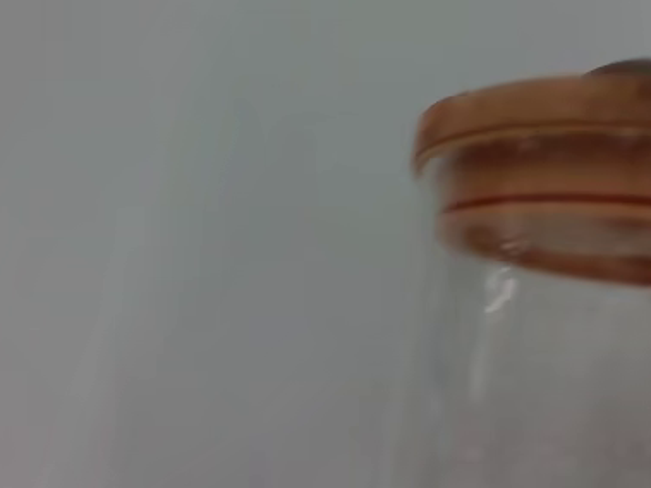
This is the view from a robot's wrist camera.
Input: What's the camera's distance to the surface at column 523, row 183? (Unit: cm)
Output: approximately 28.3 centimeters
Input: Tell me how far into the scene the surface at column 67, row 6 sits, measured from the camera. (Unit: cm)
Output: approximately 55.9 centimeters
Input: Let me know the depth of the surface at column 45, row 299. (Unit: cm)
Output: approximately 54.1 centimeters
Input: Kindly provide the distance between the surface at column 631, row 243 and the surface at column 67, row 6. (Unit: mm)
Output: approximately 354 millimeters
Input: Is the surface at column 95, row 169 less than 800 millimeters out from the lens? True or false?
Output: true
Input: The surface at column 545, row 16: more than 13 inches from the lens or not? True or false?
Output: true
